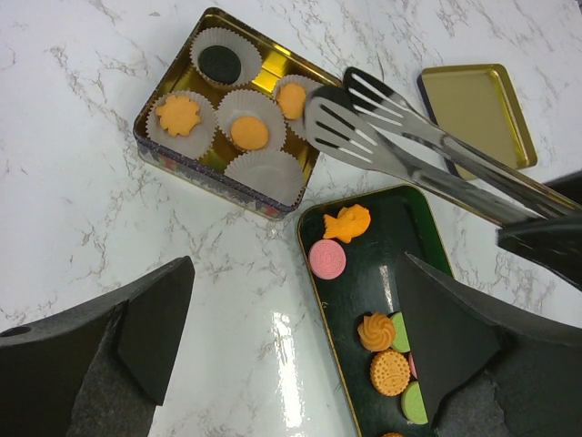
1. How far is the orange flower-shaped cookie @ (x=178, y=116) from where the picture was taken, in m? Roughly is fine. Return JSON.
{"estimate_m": 0.36}
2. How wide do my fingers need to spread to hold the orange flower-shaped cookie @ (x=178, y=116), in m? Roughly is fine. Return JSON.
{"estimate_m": 0.04}
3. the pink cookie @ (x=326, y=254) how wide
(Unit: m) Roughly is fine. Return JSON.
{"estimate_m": 0.04}
